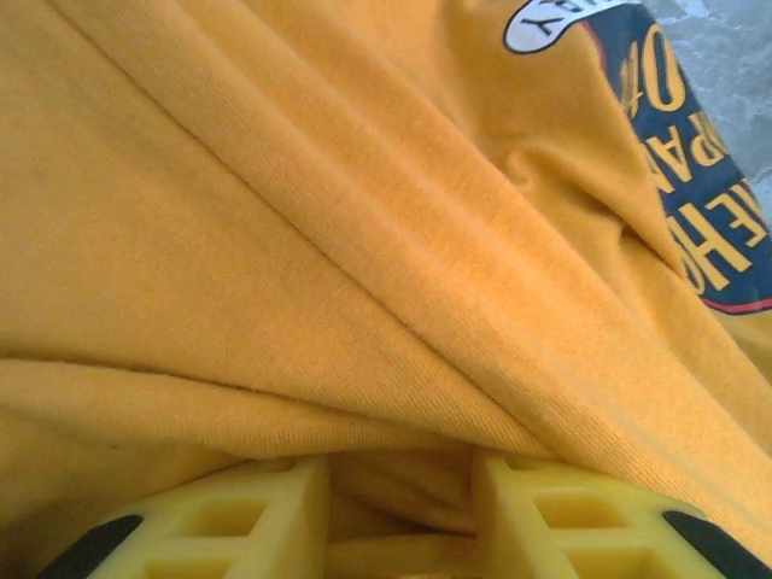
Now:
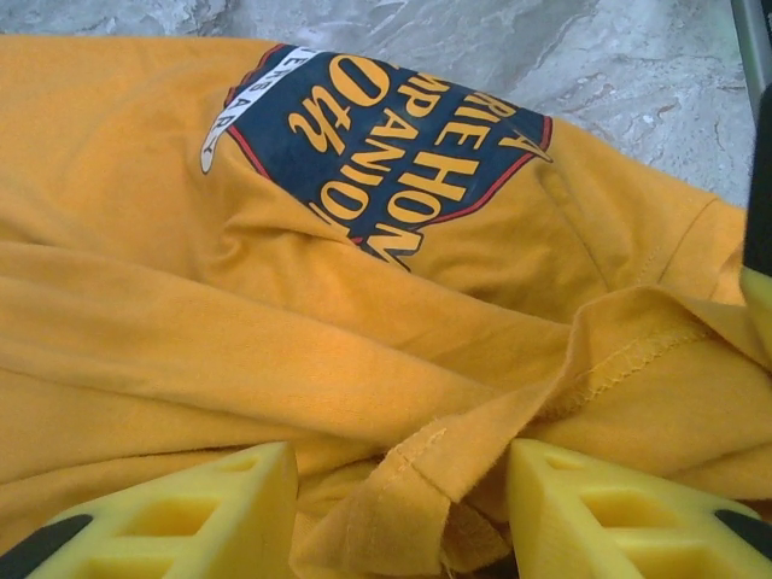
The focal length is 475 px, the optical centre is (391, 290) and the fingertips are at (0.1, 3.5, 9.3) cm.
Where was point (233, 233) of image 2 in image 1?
[529, 163]
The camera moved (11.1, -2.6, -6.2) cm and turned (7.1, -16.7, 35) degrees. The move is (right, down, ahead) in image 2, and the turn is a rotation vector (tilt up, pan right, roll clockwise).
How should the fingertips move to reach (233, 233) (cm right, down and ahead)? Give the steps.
Match in image 1: (529, 163)
Lens distortion: small
Corrected for the turn = (529, 163) rotated by (-7.1, 16.7, -35) degrees = (586, 109)
Shift in x = 586 - 233 = 353 px
Pixels from centre = 586 - 391 = 195 px
Depth = (focal length * move right - pixels from centre * move ahead) / shift = (475 * 11.1 - 195 * (-6.2)) / 353 = (5272.5 - (-1209)) / 353 = 6481.5 / 353 = 18.4 cm
Right of the camera = (x - centre x) * depth / focal length = (233 - 391) * 18.4 / 475 = -6.1 cm
Down from the camera = (y - centre y) * depth / focal length = (233 - 290) * 18.4 / 475 = -2.2 cm
From the fingertips = (right, down, depth) - fingertips = (-6.1, -2.2, 18.4) - (0.1, 3.5, 9.3) = (-6.2, -5.7, 9.1) cm
Between the fingers? no
